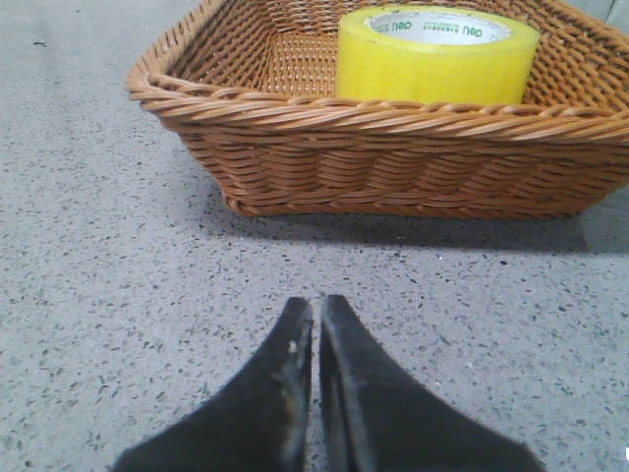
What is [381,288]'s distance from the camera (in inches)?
7.76

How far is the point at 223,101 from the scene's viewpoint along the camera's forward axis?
6.65 inches

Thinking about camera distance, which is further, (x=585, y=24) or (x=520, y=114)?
(x=585, y=24)

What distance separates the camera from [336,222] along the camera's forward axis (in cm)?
23.2

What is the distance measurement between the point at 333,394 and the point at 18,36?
1.649ft

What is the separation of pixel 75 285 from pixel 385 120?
0.136 m

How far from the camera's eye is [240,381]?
0.074 m

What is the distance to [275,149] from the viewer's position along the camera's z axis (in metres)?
0.189

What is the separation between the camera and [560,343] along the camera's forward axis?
177mm

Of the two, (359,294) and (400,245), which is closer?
(359,294)

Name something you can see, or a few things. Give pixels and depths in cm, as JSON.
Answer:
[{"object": "brown wicker basket", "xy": [296, 134], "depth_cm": 17.8}]

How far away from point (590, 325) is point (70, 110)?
0.321 meters

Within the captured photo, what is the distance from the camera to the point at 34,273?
0.647ft

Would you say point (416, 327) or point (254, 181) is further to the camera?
point (254, 181)

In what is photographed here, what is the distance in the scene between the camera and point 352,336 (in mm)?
90

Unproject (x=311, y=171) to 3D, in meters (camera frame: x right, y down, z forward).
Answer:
(-0.002, -0.019, 0.202)

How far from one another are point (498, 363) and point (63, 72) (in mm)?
375

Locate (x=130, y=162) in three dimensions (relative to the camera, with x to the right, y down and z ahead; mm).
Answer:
(-103, -30, 271)
